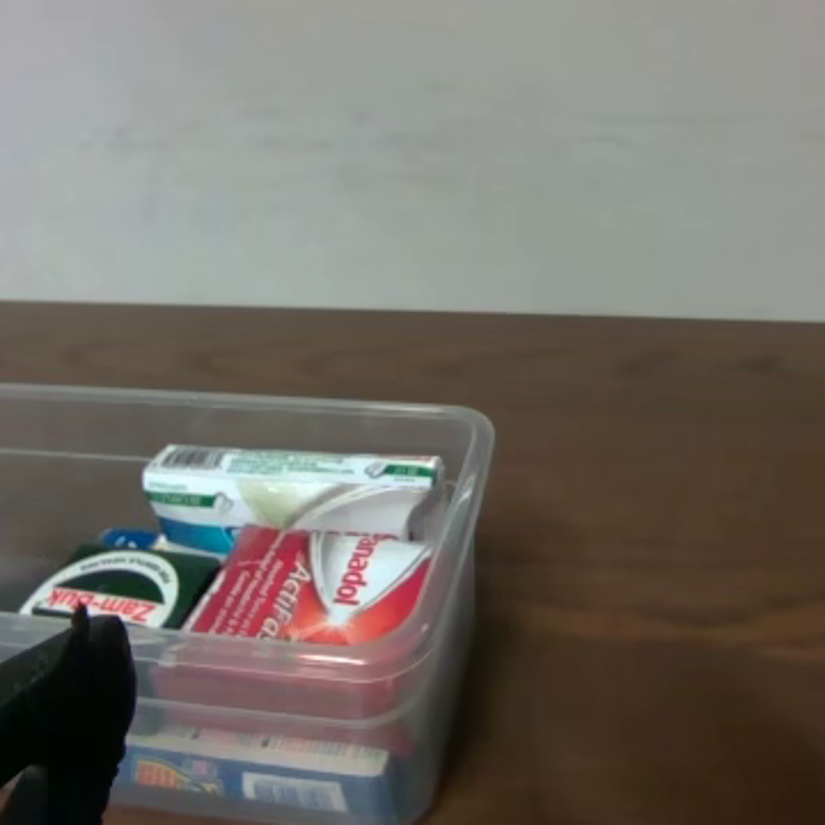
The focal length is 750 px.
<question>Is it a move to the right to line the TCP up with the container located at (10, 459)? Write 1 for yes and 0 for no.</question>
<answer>0</answer>
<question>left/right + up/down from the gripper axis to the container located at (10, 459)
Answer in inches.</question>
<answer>Left: 8.9 inches and down: 3.5 inches.</answer>
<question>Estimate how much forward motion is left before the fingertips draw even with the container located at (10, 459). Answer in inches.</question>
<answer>8.8 inches.</answer>
